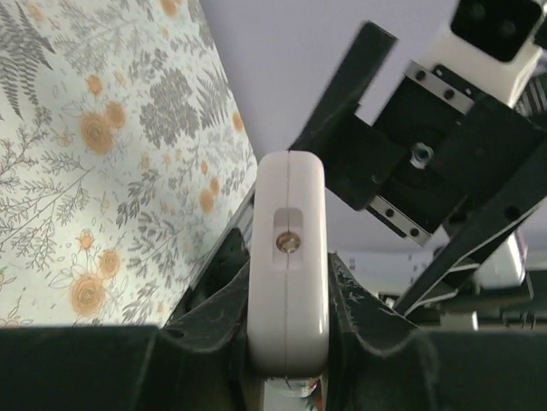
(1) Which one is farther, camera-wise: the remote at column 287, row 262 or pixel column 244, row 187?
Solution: pixel column 244, row 187
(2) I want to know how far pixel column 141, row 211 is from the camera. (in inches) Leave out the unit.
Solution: 19.2
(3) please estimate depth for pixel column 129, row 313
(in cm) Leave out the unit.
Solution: 44.5
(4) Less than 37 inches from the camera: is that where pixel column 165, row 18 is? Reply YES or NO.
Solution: YES.
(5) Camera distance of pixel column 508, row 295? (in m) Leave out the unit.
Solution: 0.469
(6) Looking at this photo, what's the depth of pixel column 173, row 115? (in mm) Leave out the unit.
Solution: 576
